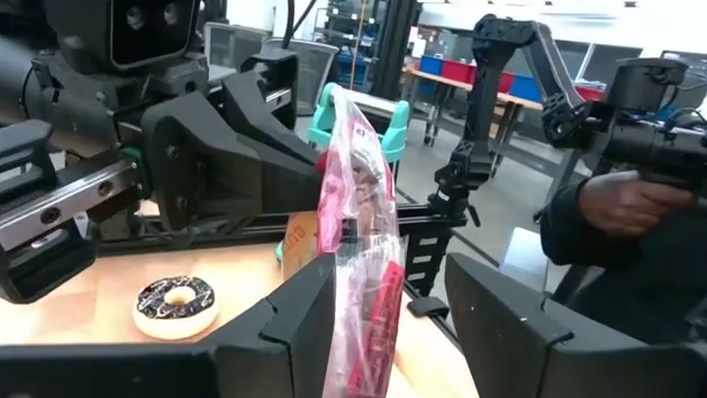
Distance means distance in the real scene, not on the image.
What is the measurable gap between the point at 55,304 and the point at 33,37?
0.311m

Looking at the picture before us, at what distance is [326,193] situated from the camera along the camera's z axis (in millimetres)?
129

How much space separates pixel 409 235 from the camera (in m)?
0.704

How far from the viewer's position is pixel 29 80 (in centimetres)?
16.9

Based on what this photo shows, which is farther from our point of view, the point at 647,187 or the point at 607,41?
the point at 607,41

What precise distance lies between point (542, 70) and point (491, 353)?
56.1cm

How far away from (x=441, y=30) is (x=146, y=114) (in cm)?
496.7

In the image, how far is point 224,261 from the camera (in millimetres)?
503

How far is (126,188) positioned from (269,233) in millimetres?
417

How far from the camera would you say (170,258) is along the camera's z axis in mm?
485

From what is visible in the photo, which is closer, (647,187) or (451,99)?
(647,187)

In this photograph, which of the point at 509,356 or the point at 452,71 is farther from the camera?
the point at 452,71

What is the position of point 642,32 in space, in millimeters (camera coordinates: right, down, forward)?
(3058, -1767, 3808)

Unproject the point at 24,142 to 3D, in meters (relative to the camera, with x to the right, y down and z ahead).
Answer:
(-0.104, -0.018, 0.115)

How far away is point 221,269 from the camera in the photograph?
48.7cm

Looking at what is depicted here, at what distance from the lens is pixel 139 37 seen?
0.526 feet

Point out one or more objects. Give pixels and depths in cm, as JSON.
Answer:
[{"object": "bag", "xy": [359, 254], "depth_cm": 12.2}]

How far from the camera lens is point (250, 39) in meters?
2.405
